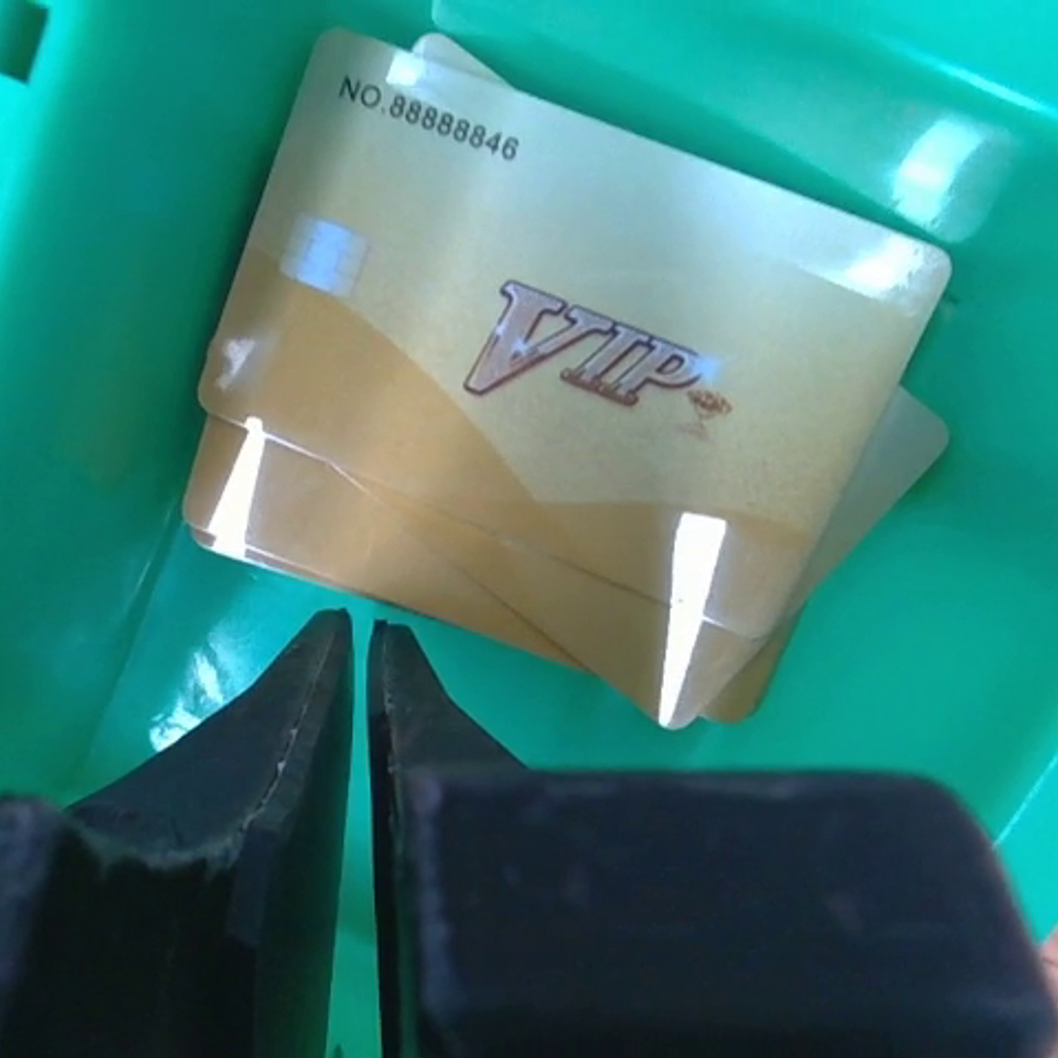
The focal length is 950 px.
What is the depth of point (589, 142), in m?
0.118
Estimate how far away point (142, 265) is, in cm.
11.1
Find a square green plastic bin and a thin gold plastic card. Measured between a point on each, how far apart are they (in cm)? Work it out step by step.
Square green plastic bin: pixel (1056, 133), depth ~ 7.2 cm
Thin gold plastic card: pixel (571, 331), depth ~ 12.3 cm
Offset across the image ~ 2.8 cm
Depth offset = 12.3 - 7.2 = 5.1 cm
Total distance = sqrt(offset across the image**2 + depth offset**2) = sqrt(2.8**2 + 5.1**2) = 5.8 cm
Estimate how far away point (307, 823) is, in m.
0.093
